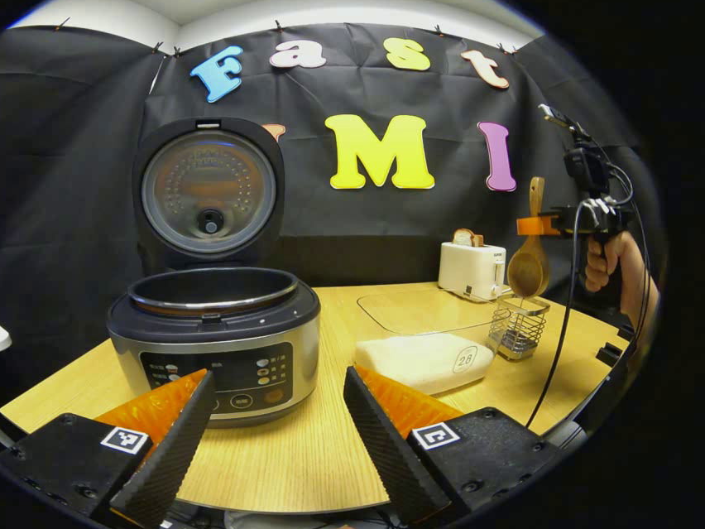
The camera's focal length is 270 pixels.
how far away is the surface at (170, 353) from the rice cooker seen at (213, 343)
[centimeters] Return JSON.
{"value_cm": 3.5}
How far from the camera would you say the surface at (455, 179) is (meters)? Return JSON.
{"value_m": 0.763}
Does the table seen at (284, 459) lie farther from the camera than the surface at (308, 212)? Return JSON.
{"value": false}
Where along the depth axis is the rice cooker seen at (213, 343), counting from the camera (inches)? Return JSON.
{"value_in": 6.2}
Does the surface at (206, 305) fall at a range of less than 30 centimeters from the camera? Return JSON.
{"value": true}
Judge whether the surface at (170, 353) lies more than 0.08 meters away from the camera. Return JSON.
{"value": true}
